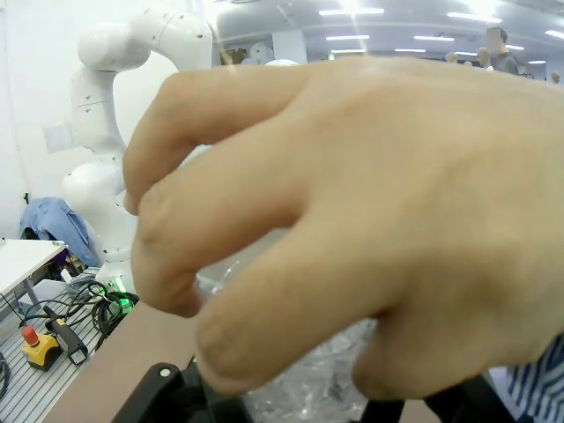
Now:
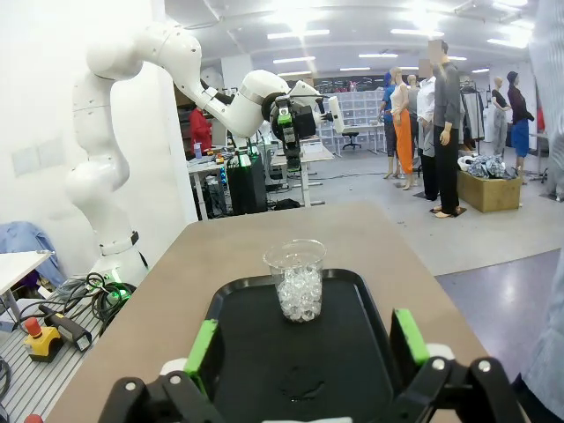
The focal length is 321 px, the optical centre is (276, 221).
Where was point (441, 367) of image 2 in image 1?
on the gripper
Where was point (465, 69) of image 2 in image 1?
[522, 59]
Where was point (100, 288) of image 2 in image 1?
[102, 297]
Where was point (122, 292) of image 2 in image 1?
[125, 302]
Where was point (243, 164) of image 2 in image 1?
hidden
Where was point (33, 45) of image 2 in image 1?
[62, 22]
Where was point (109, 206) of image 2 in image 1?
[112, 211]
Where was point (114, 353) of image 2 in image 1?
[85, 398]
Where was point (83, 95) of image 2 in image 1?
[79, 91]
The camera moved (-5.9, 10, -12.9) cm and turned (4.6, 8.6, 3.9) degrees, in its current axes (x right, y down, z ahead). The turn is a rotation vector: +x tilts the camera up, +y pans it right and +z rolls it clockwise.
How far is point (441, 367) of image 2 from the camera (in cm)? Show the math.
In image 1: it moves with the camera, so can't triangulate
Estimated depth ≈ 8.8 cm
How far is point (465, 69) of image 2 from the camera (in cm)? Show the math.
In image 1: (522, 59)
Lens distortion: too large to triangulate
Estimated depth ≈ 528.8 cm
